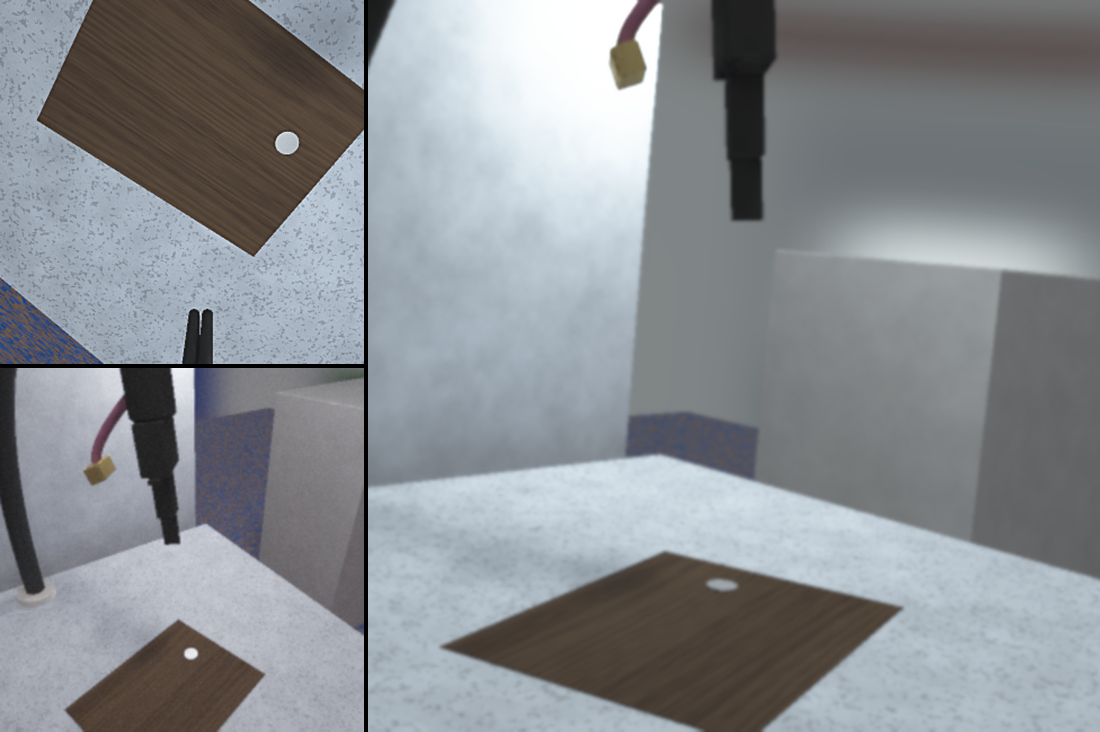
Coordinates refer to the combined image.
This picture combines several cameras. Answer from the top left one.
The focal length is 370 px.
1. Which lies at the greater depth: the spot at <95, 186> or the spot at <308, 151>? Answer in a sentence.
The spot at <95, 186> is further away.
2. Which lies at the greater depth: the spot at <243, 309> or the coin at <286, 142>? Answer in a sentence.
The spot at <243, 309> is further away.
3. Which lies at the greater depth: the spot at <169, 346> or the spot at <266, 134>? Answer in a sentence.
The spot at <169, 346> is further away.
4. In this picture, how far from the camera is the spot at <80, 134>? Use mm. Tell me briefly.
426 millimeters from the camera.
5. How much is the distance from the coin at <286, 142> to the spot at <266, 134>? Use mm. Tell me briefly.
Best guess: 23 millimeters.
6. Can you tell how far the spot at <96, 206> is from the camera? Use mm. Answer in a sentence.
It's 458 millimeters away.
